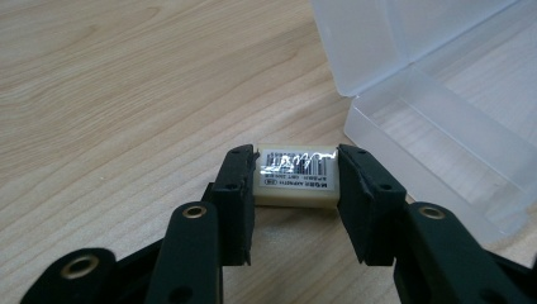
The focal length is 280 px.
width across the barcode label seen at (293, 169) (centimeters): 1.3
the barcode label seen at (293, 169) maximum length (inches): 1.0
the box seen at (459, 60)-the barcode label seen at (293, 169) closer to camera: barcode label
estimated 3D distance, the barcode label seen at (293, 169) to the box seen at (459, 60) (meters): 0.141
